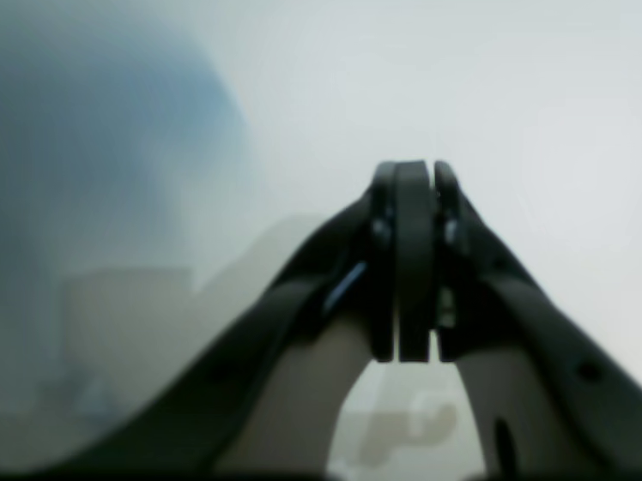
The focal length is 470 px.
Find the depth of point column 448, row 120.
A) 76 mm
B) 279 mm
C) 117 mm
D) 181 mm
D
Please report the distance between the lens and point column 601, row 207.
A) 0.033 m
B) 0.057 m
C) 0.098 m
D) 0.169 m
D
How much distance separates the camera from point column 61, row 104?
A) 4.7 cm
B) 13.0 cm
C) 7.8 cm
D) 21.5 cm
D
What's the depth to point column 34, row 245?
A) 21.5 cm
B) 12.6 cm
A
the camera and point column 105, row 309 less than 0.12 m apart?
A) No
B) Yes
A
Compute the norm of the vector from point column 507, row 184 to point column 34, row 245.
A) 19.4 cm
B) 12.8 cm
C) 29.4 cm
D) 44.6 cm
A
